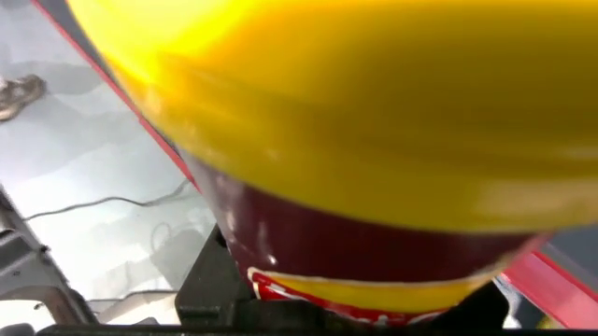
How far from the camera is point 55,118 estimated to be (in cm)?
138.0

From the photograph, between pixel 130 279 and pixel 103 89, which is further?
pixel 103 89

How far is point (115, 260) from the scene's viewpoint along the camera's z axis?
1129 millimetres

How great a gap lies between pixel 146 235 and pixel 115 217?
0.152 metres

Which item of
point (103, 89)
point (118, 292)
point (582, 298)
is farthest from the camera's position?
point (103, 89)

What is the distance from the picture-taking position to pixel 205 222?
118.3cm

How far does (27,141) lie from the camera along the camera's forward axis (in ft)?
4.327

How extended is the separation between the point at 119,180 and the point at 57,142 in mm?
356

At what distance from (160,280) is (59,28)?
1.438 metres

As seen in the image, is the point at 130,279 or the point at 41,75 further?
the point at 41,75

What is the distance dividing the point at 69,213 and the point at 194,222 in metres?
0.500

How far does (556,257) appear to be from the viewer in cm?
25.2

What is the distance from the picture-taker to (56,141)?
1.329 meters

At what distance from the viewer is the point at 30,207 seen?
120.0cm

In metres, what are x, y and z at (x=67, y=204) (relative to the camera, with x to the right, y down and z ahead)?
(-0.915, 0.137, 1.212)

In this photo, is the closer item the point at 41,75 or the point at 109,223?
the point at 109,223

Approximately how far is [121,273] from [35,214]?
443mm

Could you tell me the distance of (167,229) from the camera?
1175 mm

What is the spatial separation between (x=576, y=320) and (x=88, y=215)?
55.69 inches

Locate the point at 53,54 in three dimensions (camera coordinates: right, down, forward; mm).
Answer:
(-1234, -584, 1539)

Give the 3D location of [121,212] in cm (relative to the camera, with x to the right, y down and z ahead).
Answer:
(-69.8, 16.6, 120.4)

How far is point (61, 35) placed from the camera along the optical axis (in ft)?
5.232

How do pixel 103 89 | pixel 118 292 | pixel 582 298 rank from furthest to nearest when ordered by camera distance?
pixel 103 89 > pixel 118 292 > pixel 582 298
